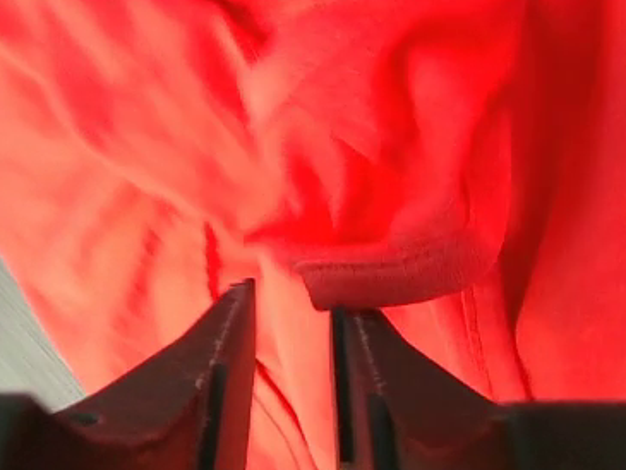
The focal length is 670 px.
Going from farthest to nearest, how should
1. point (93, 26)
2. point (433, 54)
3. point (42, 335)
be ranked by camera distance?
point (42, 335) > point (93, 26) > point (433, 54)

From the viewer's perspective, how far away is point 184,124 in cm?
17.4

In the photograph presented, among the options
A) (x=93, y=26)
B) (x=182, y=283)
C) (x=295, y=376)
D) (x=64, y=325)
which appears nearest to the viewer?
(x=93, y=26)

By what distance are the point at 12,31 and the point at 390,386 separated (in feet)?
0.607

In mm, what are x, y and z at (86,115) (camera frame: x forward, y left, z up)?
(193, 66, 35)

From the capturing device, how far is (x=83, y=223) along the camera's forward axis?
23.9cm

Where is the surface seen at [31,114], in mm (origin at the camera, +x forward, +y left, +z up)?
(231, 98, 42)

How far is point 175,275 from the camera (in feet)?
0.759

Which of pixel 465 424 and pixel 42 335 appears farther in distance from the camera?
pixel 42 335

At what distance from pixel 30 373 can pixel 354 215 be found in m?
0.257

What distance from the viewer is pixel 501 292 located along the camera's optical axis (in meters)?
0.161

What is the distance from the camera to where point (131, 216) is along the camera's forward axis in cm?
22.7

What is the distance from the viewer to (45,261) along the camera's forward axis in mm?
264

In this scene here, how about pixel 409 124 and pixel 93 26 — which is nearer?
pixel 409 124

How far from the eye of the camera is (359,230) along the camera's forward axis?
0.144 metres

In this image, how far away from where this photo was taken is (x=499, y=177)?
14.0 centimetres

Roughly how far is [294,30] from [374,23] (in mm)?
19

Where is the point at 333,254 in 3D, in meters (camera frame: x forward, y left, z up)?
(0.138, -0.004, -0.004)

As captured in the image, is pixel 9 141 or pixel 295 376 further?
pixel 9 141

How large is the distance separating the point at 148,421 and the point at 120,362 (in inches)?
7.77

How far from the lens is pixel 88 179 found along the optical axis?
0.225 m
